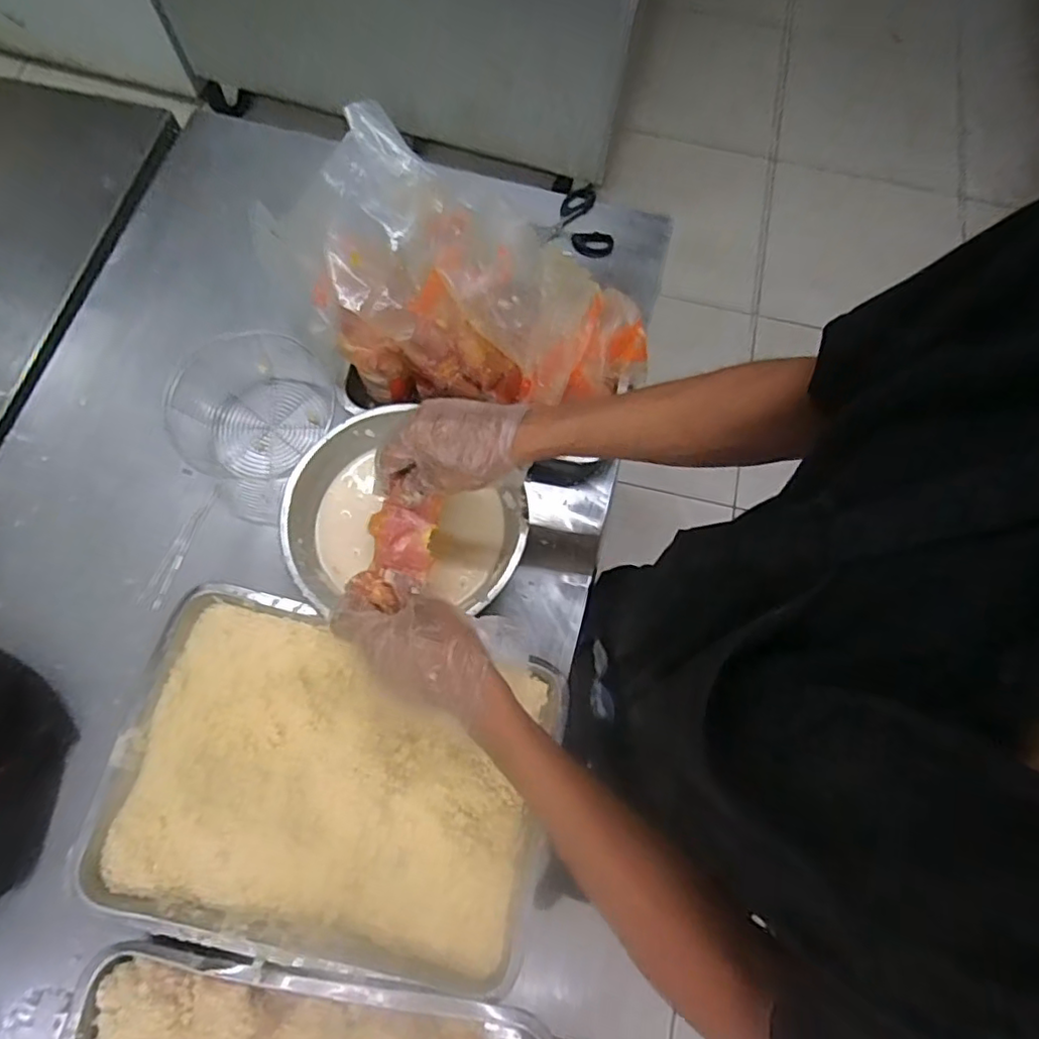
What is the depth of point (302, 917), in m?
0.528
